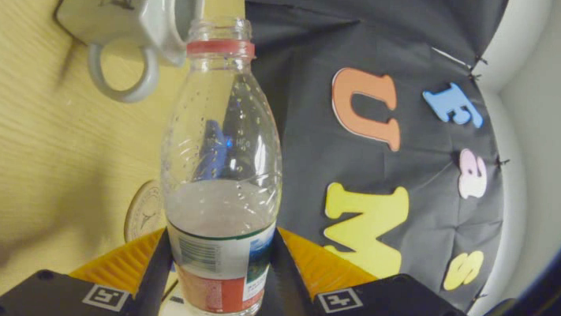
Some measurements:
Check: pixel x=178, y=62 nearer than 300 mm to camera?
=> yep
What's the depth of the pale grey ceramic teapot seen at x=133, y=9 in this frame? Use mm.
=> approximately 63 mm
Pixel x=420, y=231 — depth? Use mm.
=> approximately 754 mm
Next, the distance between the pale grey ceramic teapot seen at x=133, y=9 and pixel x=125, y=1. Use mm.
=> approximately 6 mm
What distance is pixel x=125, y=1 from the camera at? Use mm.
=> approximately 61 mm
